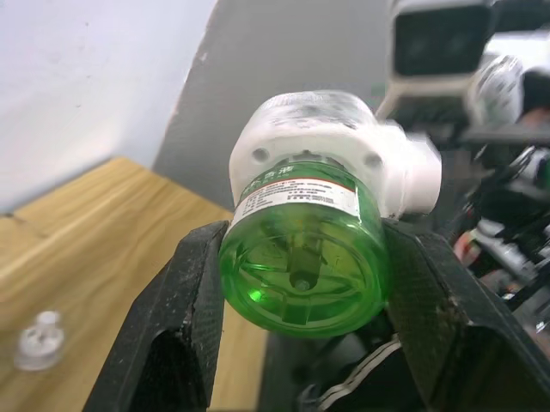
Q: From where this photo was taken, how far away is the green liquid bottle at pixel column 301, row 258? Reply in plain English.
A: The green liquid bottle at pixel column 301, row 258 has a depth from the camera of 8.6 centimetres.
Q: Is the surface at column 37, row 29 located more distant from the camera compared to the surface at column 363, row 299? (yes/no)
A: Yes
Q: Tell me: the surface at column 198, row 39 or the surface at column 322, row 229, which is nearer the camera? Reply in plain English.
A: Measured from the camera, the closer of the surface at column 198, row 39 and the surface at column 322, row 229 is the surface at column 322, row 229.
Q: What's the camera's distance to the surface at column 39, row 310? Reply in plain English.
A: The image puts the surface at column 39, row 310 at a depth of 27.5 centimetres.
Q: Where along the depth axis is the surface at column 169, row 69, counting from the camera? Reply in plain English.
A: The surface at column 169, row 69 lies at roughly 56.4 centimetres from the camera.
Q: Would the surface at column 216, row 35 be more than 40 centimetres from the camera in this shot? (yes/no)
A: Yes
